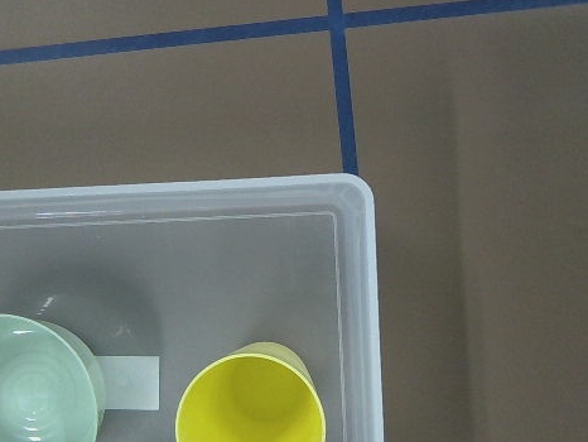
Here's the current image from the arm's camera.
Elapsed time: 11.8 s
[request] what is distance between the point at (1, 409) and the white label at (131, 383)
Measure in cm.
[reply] ~8.4 cm
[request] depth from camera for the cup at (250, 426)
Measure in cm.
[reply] ~36.8 cm
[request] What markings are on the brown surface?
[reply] It has straight blue lines that meet near the top of the photo.
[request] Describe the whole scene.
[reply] A translucent plastic bin sits on a brown surface marked with blue lines. Inside it are a yellow cup and a pale green cup or bowl, both partly cut off by the edge of the photo. A small white rectangle lies between them.
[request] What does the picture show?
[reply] It shows a yellow cup and a pale green cup-like container in a translucent plastic bin on a brown surface.
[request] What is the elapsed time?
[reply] 11.8 s
